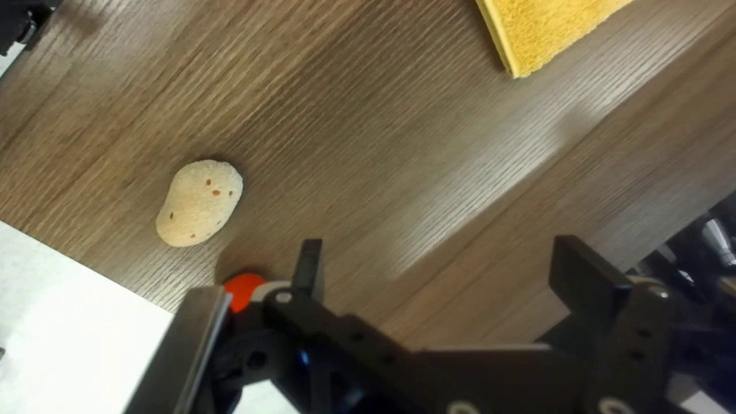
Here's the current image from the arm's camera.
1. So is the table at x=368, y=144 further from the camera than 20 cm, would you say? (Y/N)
Y
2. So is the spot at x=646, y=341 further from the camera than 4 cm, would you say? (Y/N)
Y
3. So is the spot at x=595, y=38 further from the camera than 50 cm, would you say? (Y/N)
N
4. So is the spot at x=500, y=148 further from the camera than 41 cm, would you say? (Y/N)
N
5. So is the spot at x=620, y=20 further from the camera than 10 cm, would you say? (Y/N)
Y
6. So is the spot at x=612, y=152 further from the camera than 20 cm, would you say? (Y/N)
Y
